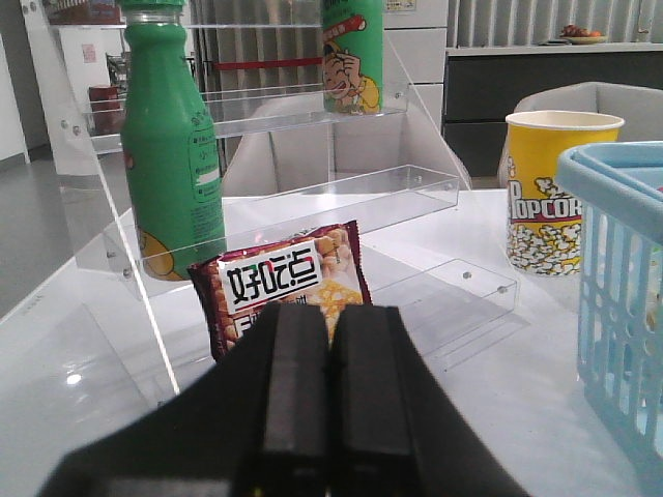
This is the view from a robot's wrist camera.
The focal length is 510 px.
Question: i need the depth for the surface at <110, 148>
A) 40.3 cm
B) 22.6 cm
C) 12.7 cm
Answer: A

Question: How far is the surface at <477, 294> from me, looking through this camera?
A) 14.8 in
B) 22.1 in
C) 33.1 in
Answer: B

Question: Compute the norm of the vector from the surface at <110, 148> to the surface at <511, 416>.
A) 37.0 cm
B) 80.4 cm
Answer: A

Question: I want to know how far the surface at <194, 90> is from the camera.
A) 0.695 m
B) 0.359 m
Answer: B

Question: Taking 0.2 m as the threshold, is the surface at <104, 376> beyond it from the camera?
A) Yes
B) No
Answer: A

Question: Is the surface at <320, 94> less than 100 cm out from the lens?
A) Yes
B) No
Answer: A

